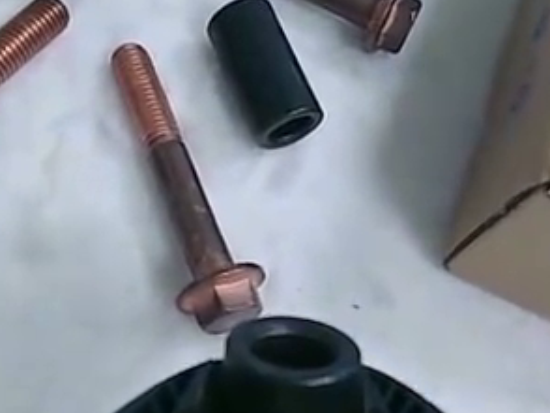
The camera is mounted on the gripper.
Q1. As seen in the photo, which lies farther from the camera: the surface at (27,180) or the surface at (511,60)? Answer in a sentence.
A1. That's the surface at (511,60).

Q2. In this picture, how far from the camera is the surface at (444,389)? Tell me briefly.
A2. Estimated at 198 mm.

Q3. So how far away from us is the surface at (545,62) in this picture? Tell me briefly.
A3. 200 mm from the camera.

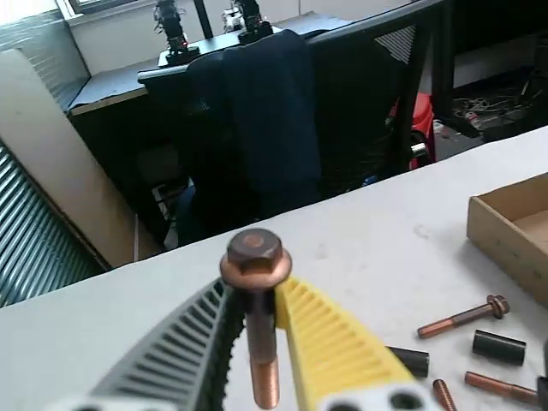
Q4. As seen in the photo, which lies farther from the camera: the dark chair @ (364,103) or the copper bolt @ (255,319)? Answer in a sentence.
A4. That's the dark chair.

Q5. In this picture, how far from the camera is the surface at (396,122)? Tell me briefly.
A5. Estimated at 786 mm.

Q6. So how far away from us is the surface at (396,271) in this picture? Tell me briefly.
A6. 389 mm from the camera.

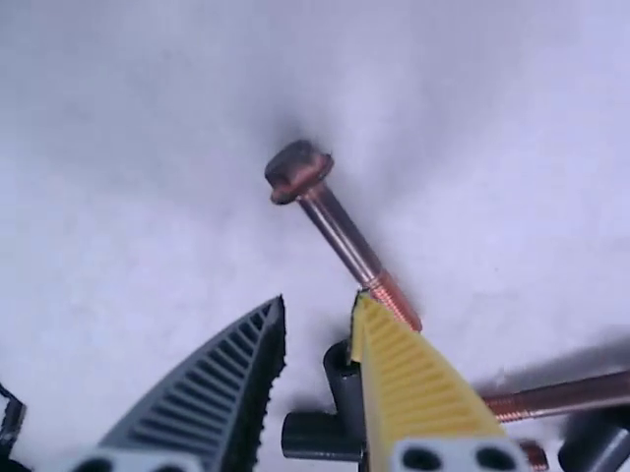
Q7. As seen in the photo, which lies farther from the camera: the copper bolt @ (335,225) or the surface at (449,338)? Answer in a sentence.
A7. That's the surface at (449,338).

Q8. In this picture, how far from the camera is the surface at (565,80)? Tell me briefly.
A8. Estimated at 113 mm.

Q9. So how far away from us is the surface at (283,389) in this picture? Tell me briefly.
A9. 181 mm from the camera.

